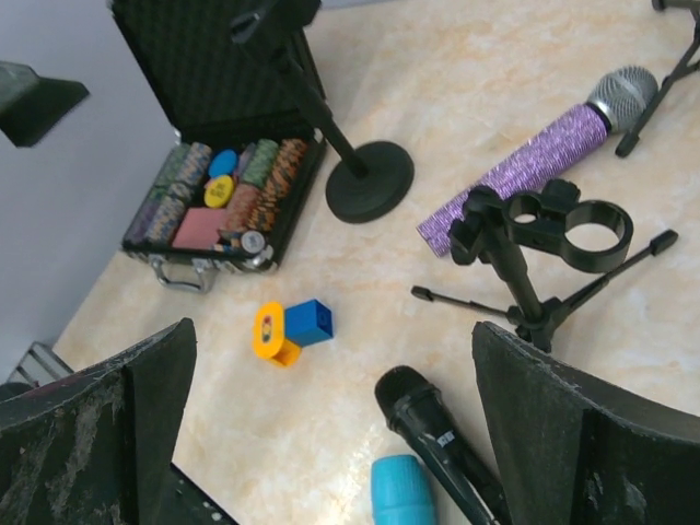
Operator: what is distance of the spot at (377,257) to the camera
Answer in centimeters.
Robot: 50.0 centimeters.
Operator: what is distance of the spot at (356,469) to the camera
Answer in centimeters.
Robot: 40.0 centimeters.
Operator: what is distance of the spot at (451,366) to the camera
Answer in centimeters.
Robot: 40.4 centimeters.
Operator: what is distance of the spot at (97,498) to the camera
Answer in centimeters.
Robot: 8.8 centimeters.
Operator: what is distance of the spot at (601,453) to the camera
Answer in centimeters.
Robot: 7.6 centimeters.
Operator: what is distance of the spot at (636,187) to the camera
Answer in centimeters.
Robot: 40.1 centimeters.
